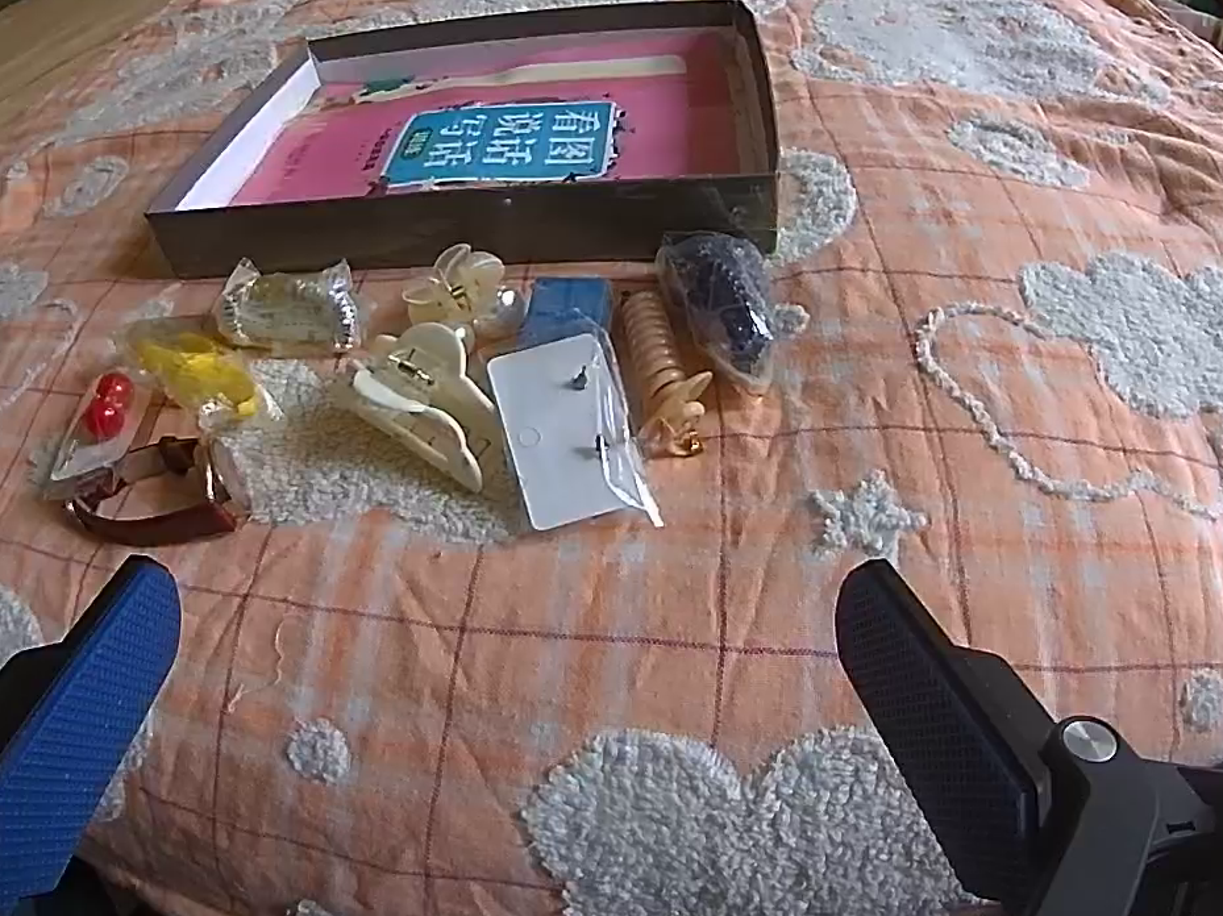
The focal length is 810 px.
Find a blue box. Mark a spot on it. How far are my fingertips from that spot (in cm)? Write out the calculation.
Where the fingertips would meet: pixel (516, 564), depth ≈ 12.9 cm
Blue box: pixel (566, 309), depth ≈ 30.0 cm
Forward = object depth − fingertip depth = 30.0 − 12.9 = 17.1 cm
Right of the fingertips ≈ 2.0 cm
Down from the fingertips ≈ -4.8 cm
Total distance = √(forward² + right² + down²) = √(17.1² + 2.0² + (-4.8)²) = 17.9 cm
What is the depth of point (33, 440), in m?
0.330
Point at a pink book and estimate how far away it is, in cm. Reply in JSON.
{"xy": [504, 145], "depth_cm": 42.8}
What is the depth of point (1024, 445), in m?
0.232
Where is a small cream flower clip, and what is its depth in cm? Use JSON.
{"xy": [461, 286], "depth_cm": 31.5}
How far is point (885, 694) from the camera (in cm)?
9.0
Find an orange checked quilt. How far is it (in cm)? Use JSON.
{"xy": [978, 296], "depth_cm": 28.2}
